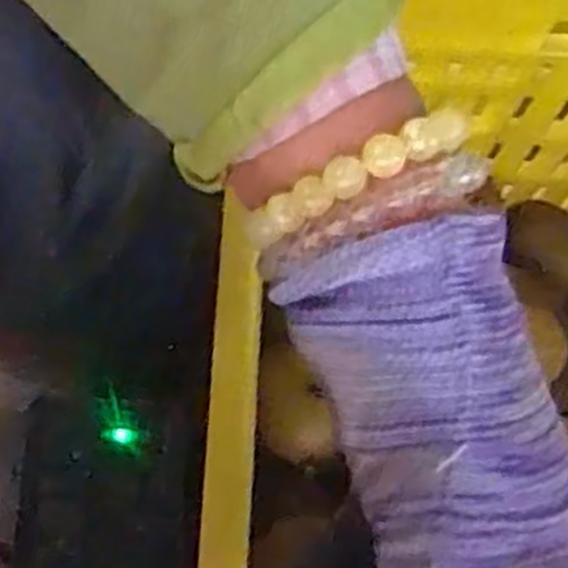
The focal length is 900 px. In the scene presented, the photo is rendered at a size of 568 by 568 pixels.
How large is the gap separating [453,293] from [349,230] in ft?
0.089

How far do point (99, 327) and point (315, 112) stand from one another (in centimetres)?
42.3

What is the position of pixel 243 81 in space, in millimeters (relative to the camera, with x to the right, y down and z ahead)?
(-9, -45, 203)

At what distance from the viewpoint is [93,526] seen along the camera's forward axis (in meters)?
0.580

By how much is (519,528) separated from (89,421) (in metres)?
0.434

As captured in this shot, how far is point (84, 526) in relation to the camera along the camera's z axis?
22.87 inches

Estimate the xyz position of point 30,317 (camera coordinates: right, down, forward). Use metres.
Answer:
(-0.171, 0.023, 0.603)

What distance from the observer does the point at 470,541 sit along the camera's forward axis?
197mm

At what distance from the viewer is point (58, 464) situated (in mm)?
594

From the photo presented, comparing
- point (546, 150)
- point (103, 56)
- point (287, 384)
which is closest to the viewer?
point (103, 56)

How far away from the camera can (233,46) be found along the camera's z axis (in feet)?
0.661

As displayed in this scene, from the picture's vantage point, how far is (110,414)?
23.53 inches

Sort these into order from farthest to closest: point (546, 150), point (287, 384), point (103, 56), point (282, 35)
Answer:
point (546, 150), point (287, 384), point (103, 56), point (282, 35)

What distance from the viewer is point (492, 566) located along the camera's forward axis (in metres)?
0.202

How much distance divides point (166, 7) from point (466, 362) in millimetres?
105

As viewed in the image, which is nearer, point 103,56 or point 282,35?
point 282,35

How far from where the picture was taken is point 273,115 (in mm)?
206

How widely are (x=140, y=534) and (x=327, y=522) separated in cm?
16.2

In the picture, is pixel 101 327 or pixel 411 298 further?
pixel 101 327

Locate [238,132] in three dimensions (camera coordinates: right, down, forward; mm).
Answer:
(-11, -35, 212)

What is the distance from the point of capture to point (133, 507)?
0.584 metres

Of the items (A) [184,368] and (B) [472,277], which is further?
(A) [184,368]

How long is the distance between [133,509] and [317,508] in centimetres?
16.2
